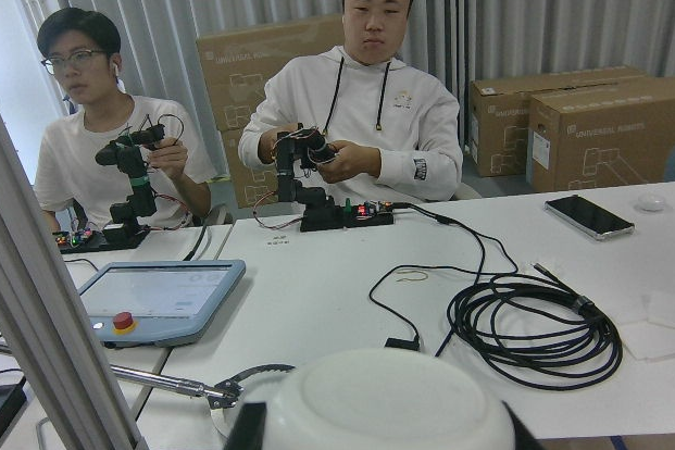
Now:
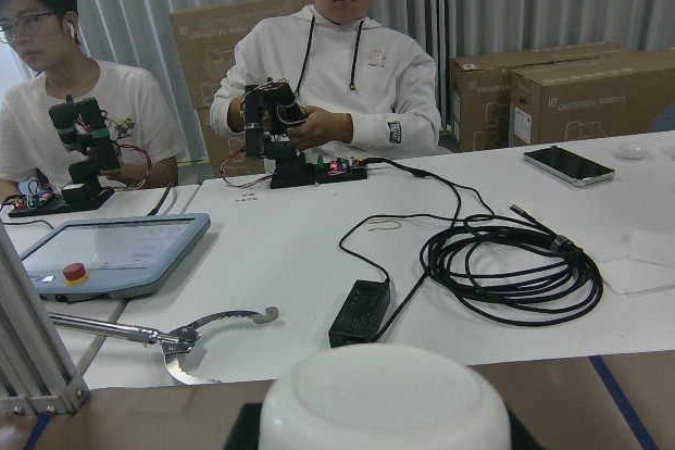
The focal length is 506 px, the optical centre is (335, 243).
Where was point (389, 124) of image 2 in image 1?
[415, 161]
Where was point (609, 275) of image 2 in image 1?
[628, 339]
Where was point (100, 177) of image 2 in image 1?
[138, 217]
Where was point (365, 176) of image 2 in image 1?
[392, 221]
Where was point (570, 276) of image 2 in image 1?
[591, 339]
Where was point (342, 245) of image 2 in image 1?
[372, 296]
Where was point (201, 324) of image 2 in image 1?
[243, 377]
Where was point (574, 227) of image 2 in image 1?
[595, 285]
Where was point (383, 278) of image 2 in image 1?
[412, 335]
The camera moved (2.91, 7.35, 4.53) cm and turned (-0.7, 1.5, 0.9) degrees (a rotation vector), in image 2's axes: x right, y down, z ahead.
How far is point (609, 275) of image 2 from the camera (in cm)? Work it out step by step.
In image 1: (628, 339)
Lens distortion: small
Corrected for the turn = (628, 339) rotated by (0.7, -1.5, -0.9) degrees = (611, 327)
Disparity in y = 327 − 275 = 52 px
Pixels from centre = 327 − 243 = 84 px
Depth = (focal length × move down − pixels from centre × move ahead) ÷ disparity = (506 × 7.35 − 84 × 4.53) ÷ 52 = (3719.1 − 380.52) ÷ 52 = 3338.58 ÷ 52 = 64.2 cm
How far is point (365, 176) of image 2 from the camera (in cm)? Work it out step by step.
In image 1: (392, 221)
Lens distortion: small
Corrected for the turn = (392, 221) rotated by (0.7, -1.5, -0.9) degrees = (378, 214)
Disparity in y = 214 − 176 = 38 px
Pixels from centre = 214 − 243 = -29 px
Depth = (focal length × move down − pixels from centre × move ahead) ÷ disparity = (506 × 7.35 − (-29) × 4.53) ÷ 38 = (3719.1 − (-131.37)) ÷ 38 = 3850.47 ÷ 38 = 101.3 cm
